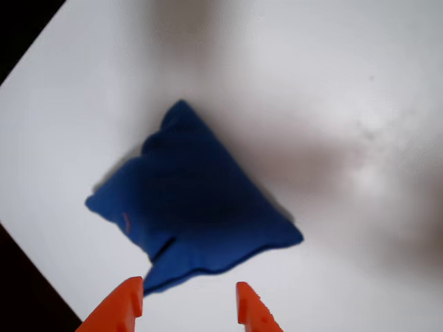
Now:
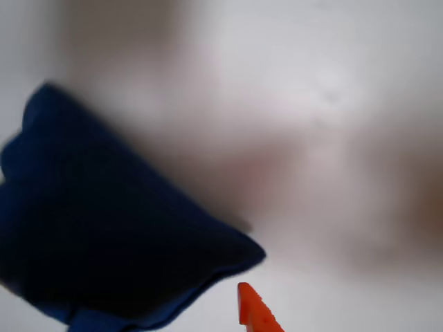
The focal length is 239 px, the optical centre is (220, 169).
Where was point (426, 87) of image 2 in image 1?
[442, 142]
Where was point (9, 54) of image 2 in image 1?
[164, 75]
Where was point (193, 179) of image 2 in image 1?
[261, 177]
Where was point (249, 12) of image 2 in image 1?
[326, 76]
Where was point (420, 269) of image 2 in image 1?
[421, 280]
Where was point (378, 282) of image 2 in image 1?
[386, 285]
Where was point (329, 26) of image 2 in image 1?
[378, 92]
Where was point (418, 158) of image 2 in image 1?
[430, 191]
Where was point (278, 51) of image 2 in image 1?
[341, 102]
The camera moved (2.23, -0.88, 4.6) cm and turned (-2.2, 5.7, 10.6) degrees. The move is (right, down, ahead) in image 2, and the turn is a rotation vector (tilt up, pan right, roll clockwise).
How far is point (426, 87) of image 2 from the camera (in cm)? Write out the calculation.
Match in image 1: (442, 142)
Lens distortion: small
Without the rotation = (442, 142) rotated by (2.2, -5.7, -10.6) degrees = (394, 100)
Parallax in x = 394 - 426 = -32 px
Pixels from centre = 394 - 220 = 174 px
Depth = (focal length * move right - pixels from centre * move ahead) / parallax = (239 * 2.23 - 174 * 4.6) / (-32) = (532.97 - 800.4) / (-32) = -267.43 / (-32) = 8.4 cm
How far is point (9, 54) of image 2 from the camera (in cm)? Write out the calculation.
Match in image 1: (164, 75)
Lens distortion: small
Without the rotation = (164, 75) rotated by (2.2, -5.7, -10.6) degrees = (119, 76)
Parallax in x = 119 - 9 = 110 px
Pixels from centre = 119 - 220 = -101 px
Depth = (focal length * move right - pixels from centre * move ahead) / parallax = (239 * 2.23 - (-101) * 4.6) / 110 = (532.97 - (-464.6)) / 110 = 997.57 / 110 = 9.1 cm
